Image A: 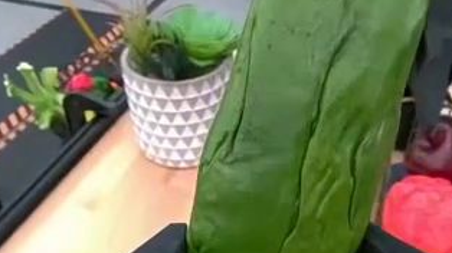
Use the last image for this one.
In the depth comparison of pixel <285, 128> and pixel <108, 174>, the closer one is pixel <285, 128>.
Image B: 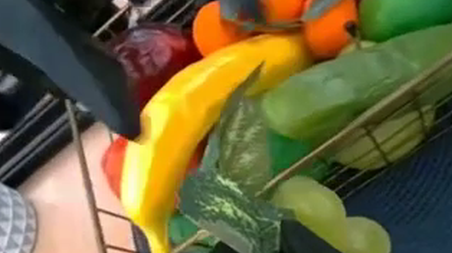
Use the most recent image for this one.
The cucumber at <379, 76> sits 9.2in from the camera.
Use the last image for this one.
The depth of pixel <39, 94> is 8.2in.
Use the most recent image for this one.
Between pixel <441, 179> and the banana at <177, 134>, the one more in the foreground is the banana at <177, 134>.
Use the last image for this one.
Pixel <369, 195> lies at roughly 13.1in from the camera.
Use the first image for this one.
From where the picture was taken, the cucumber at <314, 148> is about 3.4in away.
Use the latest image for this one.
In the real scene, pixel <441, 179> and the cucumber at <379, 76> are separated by 4.7in, point to point.
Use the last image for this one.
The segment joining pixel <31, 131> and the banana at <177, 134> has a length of 15.9in.
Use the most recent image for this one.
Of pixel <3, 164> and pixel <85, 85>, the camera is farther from pixel <3, 164>.
